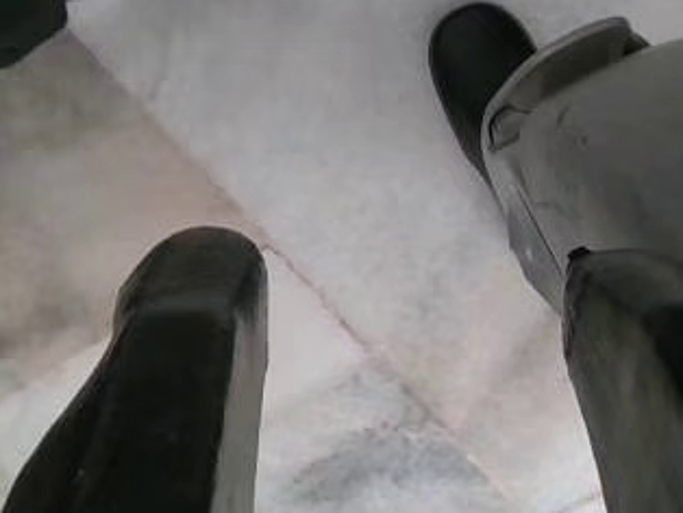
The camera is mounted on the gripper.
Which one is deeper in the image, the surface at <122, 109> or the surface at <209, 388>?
surface at <122, 109>
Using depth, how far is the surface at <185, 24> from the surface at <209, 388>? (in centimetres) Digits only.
56
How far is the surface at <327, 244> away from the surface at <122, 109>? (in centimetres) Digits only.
17
